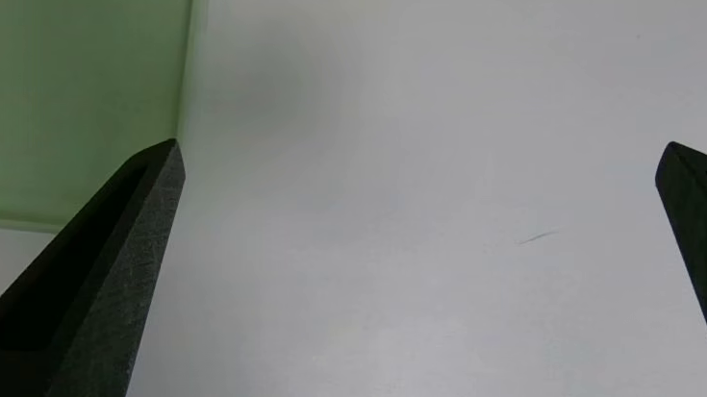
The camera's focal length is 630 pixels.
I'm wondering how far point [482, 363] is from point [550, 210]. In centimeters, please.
9.2 centimetres
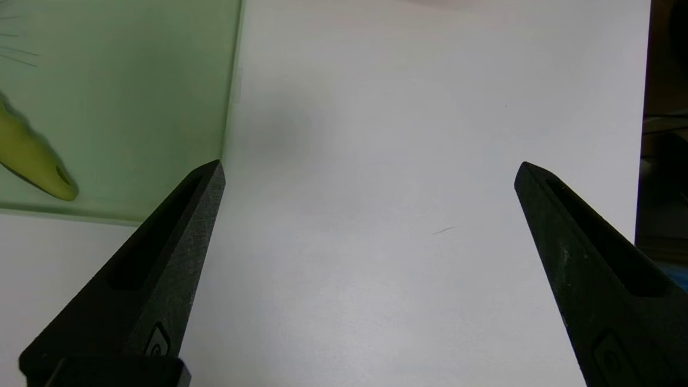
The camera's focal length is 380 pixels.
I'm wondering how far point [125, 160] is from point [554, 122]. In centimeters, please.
38.6 centimetres
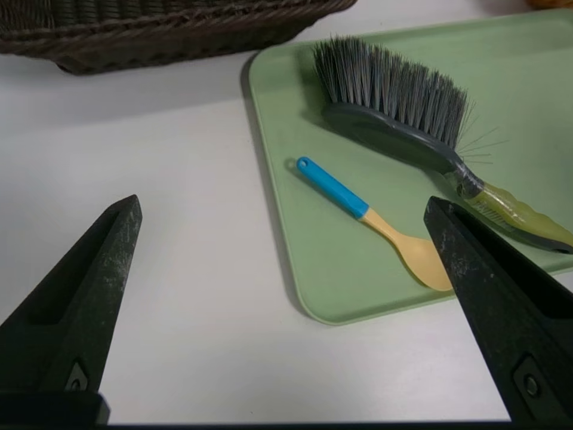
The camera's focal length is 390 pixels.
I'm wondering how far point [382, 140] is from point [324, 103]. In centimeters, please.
7.1 centimetres
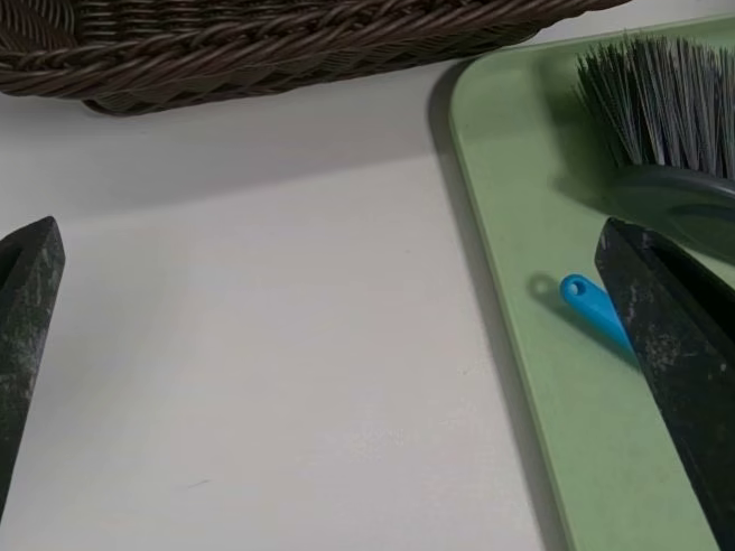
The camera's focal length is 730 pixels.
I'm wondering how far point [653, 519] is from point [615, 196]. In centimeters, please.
14.1 centimetres
